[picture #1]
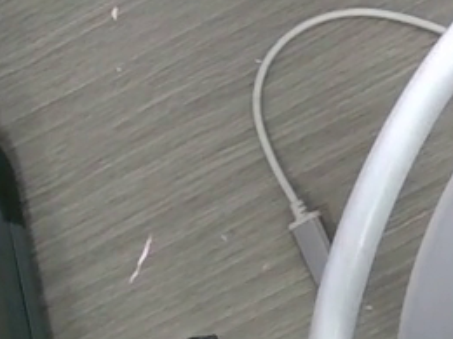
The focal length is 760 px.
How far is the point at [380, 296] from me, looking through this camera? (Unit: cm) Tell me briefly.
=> Maybe 35.4 cm.
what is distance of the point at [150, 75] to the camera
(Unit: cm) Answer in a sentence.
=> I'd estimate 39.5 cm.
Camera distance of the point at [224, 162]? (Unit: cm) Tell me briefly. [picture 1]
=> 38.1 cm, roughly.
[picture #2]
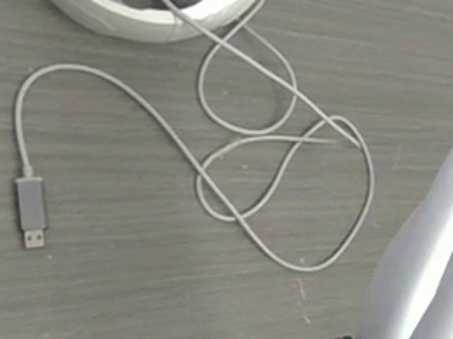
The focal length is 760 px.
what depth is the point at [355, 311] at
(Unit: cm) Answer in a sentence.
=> The camera is 65.2 cm from the point at [355, 311].
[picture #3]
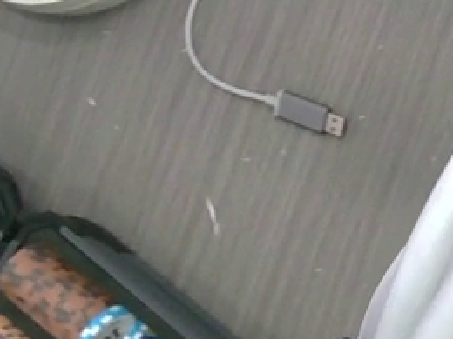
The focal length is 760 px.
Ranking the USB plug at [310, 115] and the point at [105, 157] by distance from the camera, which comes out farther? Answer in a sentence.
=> The point at [105, 157] is the more distant one.
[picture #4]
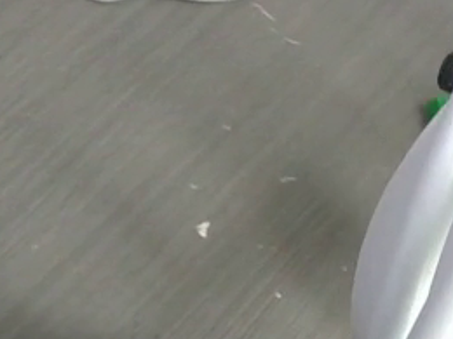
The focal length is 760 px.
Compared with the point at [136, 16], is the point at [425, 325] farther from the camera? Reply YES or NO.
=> NO
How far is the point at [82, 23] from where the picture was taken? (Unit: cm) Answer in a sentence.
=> The depth is 49.8 cm.
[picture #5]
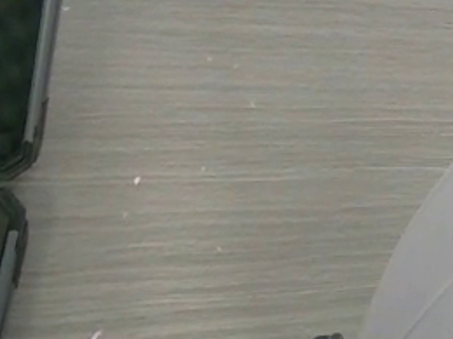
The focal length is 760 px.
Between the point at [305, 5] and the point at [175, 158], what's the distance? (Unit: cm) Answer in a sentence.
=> It comes to 18.7 cm.
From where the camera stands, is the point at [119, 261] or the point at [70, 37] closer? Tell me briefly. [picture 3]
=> The point at [119, 261], I think.
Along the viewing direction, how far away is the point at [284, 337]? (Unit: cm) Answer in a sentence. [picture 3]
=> It's about 45.6 cm away.
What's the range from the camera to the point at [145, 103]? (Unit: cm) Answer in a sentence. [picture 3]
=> That's 53.1 cm.
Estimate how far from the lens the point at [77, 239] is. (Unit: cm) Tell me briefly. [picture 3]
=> Looks like 47.4 cm.
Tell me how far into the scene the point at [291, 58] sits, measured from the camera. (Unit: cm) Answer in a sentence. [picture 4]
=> It's 52.5 cm away.
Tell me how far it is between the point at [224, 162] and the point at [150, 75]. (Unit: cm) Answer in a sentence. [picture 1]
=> It comes to 5.7 cm.
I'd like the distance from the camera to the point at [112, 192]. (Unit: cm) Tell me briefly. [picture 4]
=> 47.9 cm from the camera.
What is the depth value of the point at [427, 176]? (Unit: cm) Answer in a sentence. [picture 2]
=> I'd estimate 75.2 cm.
